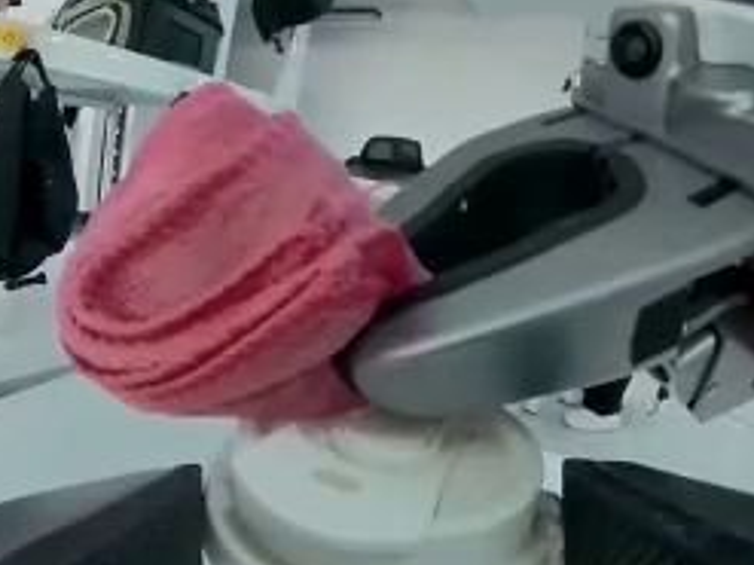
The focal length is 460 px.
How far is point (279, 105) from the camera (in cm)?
91.3
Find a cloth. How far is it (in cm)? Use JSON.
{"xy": [218, 285], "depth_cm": 9.7}
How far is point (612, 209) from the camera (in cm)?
11.5
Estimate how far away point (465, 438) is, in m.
0.116
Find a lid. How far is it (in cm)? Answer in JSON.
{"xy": [373, 499], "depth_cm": 7.9}
